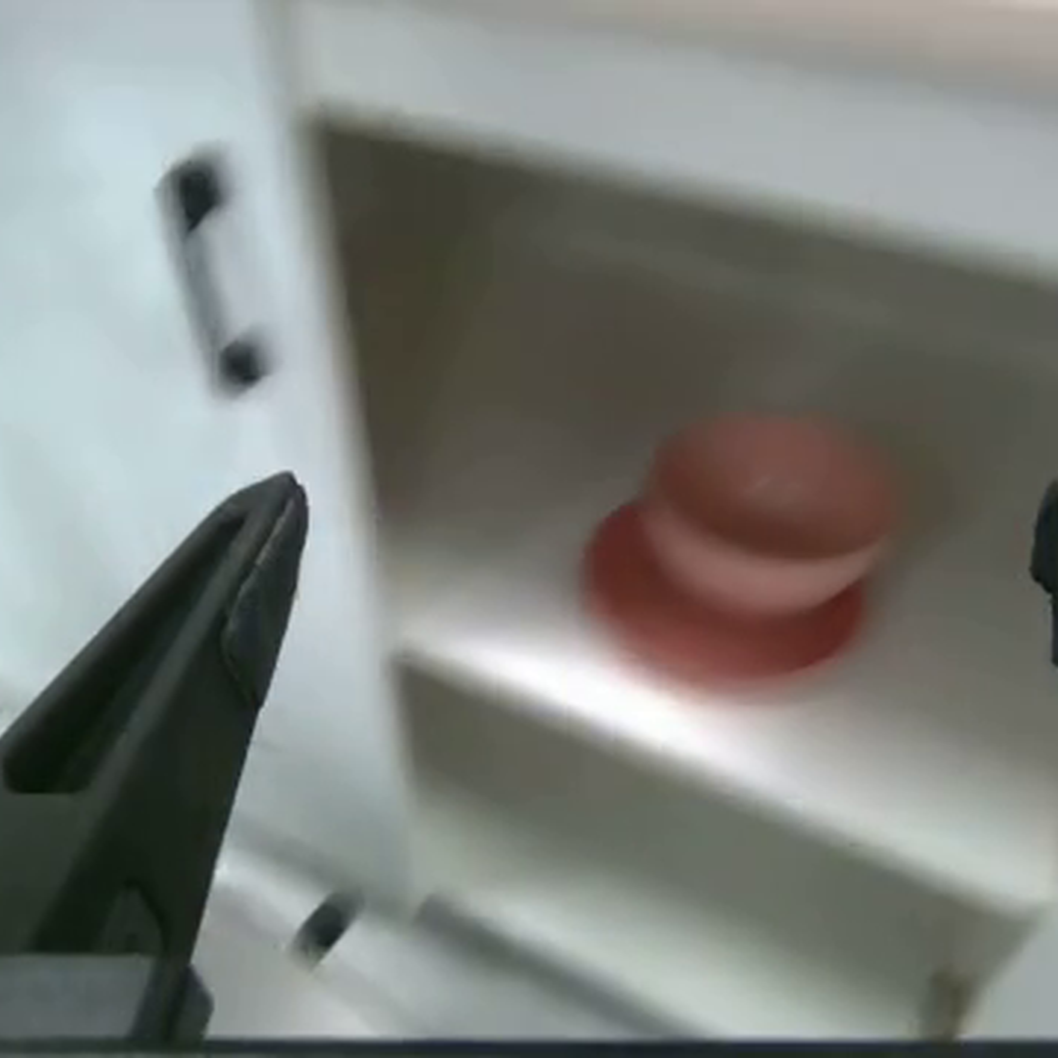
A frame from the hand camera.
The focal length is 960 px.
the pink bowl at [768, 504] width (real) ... 0.13 metres
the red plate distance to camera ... 0.50 metres
